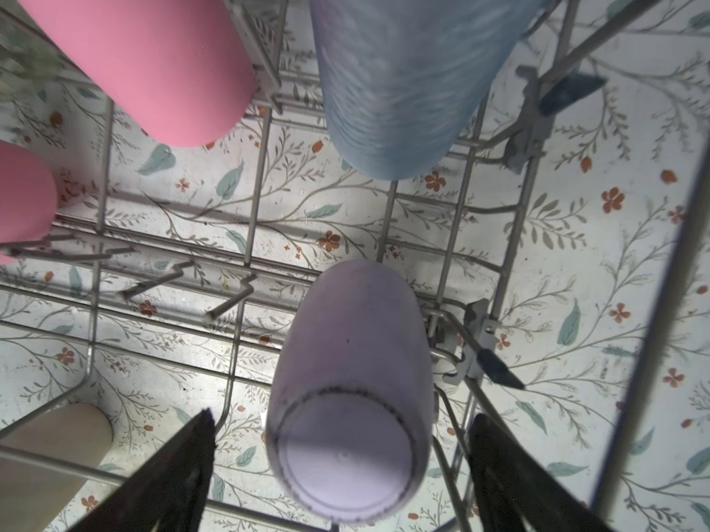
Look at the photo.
Question: For the fingers to point straight at the lilac cup located at (346, 368), how much horizontal and vertical travel is needed in cm? Roughly is fine.
Answer: Right: 0 centimetres, up: 2 centimetres

